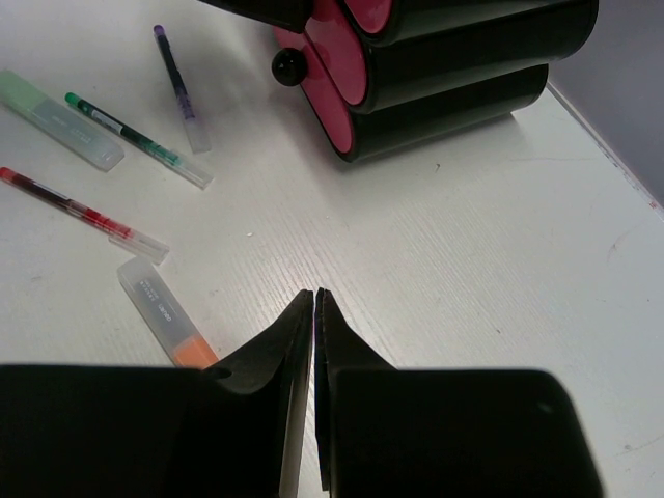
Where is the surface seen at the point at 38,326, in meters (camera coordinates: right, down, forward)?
(-0.200, 0.048, 0.273)

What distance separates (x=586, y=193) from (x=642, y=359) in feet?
0.50

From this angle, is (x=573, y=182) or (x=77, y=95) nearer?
(x=77, y=95)

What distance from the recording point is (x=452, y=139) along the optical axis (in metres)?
0.38

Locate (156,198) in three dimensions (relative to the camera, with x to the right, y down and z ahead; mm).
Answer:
(-138, -44, 317)

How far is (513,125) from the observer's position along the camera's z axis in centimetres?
39.4

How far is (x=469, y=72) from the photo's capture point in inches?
11.31

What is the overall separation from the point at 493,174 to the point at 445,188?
0.05m

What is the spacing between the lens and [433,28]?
22.7cm

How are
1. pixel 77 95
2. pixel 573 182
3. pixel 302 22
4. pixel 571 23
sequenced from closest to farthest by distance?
pixel 302 22 → pixel 571 23 → pixel 77 95 → pixel 573 182

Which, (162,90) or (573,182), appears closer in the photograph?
(162,90)

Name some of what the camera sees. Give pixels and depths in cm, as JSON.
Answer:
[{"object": "drawers", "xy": [343, 62], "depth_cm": 26.8}, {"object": "thin purple-tipped pen", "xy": [177, 88], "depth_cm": 34.9}]

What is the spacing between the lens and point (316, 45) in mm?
294

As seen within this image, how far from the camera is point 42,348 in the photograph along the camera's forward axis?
268 millimetres

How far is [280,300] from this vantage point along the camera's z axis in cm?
30.2

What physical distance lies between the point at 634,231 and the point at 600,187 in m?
0.05

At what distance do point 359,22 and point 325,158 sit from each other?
0.426 feet

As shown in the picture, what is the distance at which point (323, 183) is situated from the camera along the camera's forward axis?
342mm
